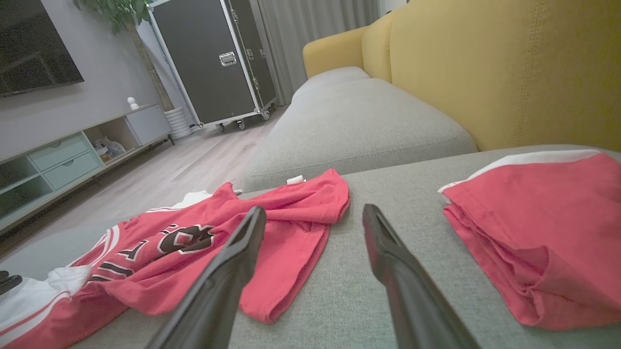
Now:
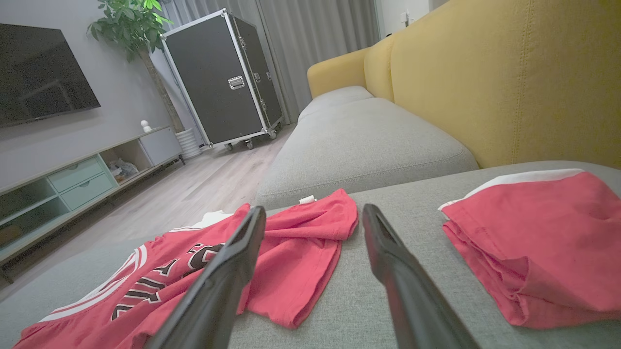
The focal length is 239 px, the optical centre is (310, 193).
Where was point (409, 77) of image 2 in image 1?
[409, 56]
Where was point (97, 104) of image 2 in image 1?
[80, 79]
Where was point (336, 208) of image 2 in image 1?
[326, 189]
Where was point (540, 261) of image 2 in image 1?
[558, 251]
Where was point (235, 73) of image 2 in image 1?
[227, 49]
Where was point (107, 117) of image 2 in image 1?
[91, 93]
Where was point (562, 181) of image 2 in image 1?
[577, 162]
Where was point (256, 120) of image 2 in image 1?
[249, 100]
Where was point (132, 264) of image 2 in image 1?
[100, 246]
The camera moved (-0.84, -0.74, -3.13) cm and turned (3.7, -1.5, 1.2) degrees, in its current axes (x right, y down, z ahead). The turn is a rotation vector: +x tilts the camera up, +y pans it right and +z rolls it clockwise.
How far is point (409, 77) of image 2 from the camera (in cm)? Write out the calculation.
In image 1: (409, 56)
Lens distortion: small
With the camera's turn undone = (409, 56) rotated by (-3.7, 1.5, -1.2) degrees = (410, 72)
Disparity in y = 72 − 77 = -5 px, too small to triangulate
Estimated depth ≈ 101.2 cm
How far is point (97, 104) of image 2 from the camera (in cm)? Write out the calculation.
In image 1: (80, 79)
Lens distortion: too large to triangulate
Estimated depth ≈ 221.3 cm
